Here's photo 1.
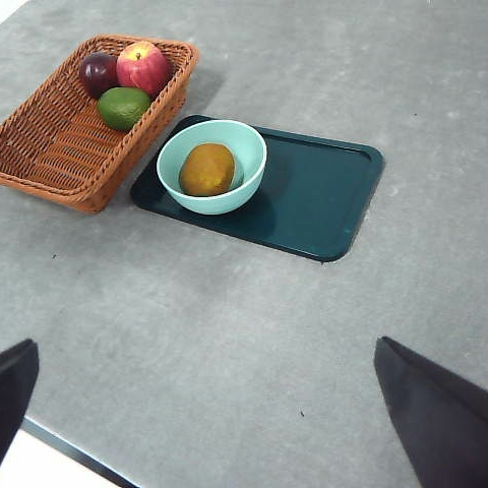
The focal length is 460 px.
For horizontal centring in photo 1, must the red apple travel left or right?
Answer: right
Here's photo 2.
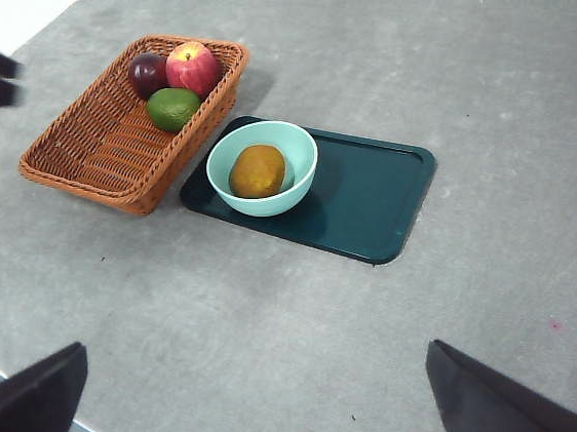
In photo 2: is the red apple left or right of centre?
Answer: left
